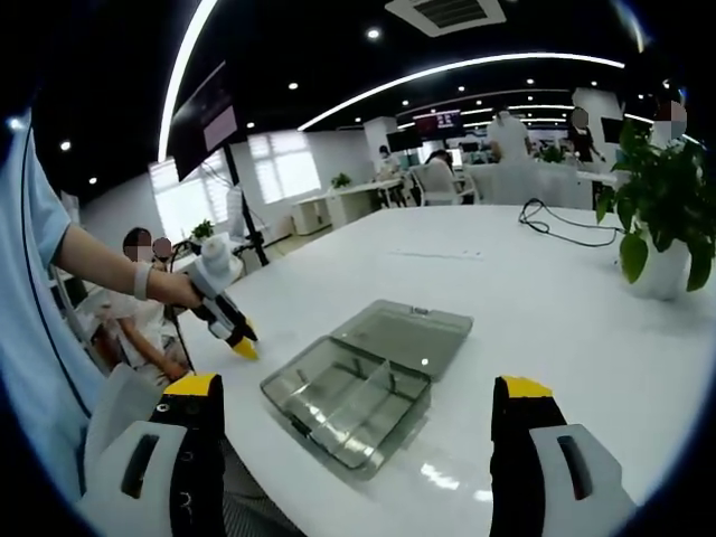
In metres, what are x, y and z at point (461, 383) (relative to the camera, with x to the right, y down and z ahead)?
(0.117, 0.125, 0.232)

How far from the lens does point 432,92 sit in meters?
3.91

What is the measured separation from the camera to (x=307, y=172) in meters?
5.21

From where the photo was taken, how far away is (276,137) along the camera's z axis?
4.58m

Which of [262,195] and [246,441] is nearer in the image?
[246,441]

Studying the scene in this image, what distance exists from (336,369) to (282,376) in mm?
77

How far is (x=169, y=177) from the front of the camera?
10.666ft

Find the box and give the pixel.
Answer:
[346,393]

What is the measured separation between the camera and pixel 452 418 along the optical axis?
194 millimetres

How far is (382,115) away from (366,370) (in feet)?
20.70

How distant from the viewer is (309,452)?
0.19 metres

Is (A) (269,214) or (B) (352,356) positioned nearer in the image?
(B) (352,356)

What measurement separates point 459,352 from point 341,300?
271 mm

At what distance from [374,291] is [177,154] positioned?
1232 millimetres

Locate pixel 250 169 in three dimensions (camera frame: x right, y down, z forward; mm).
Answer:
(-2335, -2232, 4342)

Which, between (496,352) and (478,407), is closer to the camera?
(478,407)

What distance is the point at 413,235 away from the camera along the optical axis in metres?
0.76

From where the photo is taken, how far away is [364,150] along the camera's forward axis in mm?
6020
